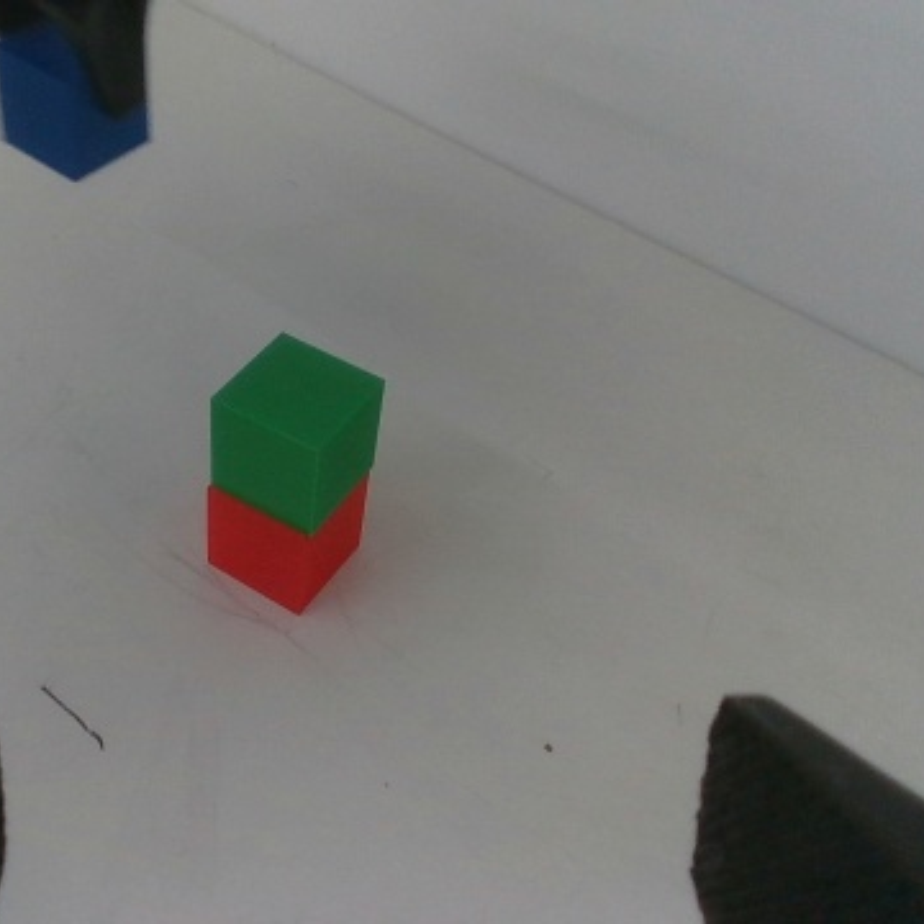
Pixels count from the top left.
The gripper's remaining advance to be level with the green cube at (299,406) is 0.33 metres.
